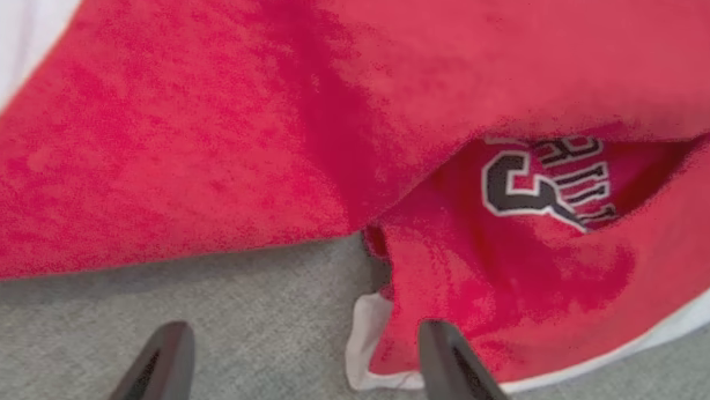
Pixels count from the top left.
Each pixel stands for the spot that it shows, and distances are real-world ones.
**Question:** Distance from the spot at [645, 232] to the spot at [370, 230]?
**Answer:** 7 centimeters

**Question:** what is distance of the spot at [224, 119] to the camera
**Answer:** 12 centimeters

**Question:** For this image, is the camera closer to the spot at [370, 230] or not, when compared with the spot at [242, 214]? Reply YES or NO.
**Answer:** NO

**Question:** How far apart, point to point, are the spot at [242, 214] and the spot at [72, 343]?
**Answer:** 5 centimeters

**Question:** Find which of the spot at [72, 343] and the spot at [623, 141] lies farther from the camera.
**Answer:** the spot at [623, 141]

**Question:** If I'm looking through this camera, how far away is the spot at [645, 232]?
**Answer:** 14 centimeters

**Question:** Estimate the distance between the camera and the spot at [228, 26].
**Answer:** 12 centimeters

